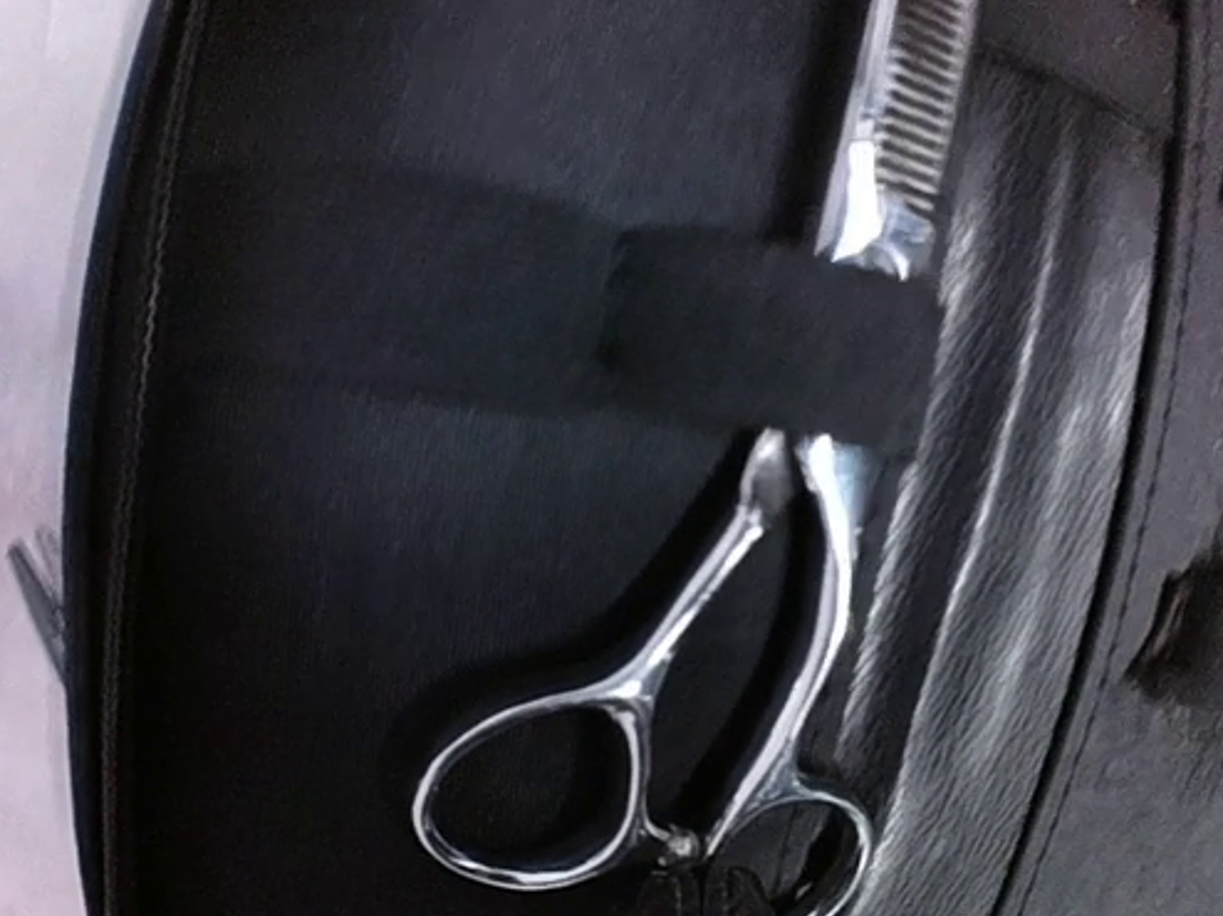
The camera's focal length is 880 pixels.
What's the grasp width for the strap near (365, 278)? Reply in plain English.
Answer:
The physical width of the strap near (365, 278) comes out to 0.02 metres.
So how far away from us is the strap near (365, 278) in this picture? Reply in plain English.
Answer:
The camera is separated from the strap near (365, 278) by 0.08 metres.
